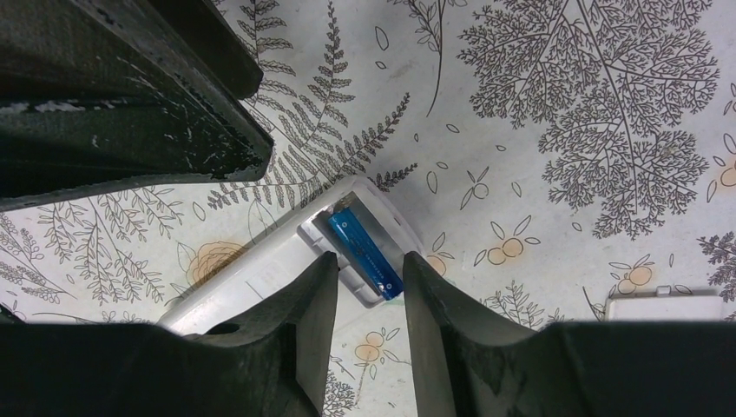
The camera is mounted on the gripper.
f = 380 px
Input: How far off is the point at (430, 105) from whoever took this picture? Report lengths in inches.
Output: 5.8 in.
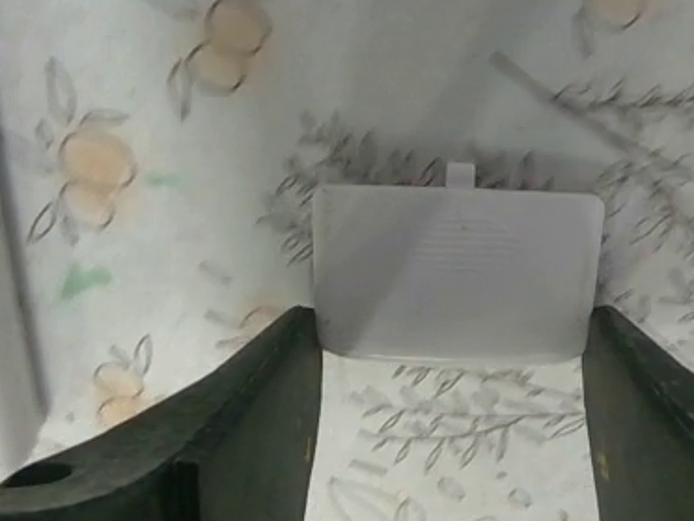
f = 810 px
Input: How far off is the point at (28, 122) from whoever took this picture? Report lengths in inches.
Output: 5.6 in.
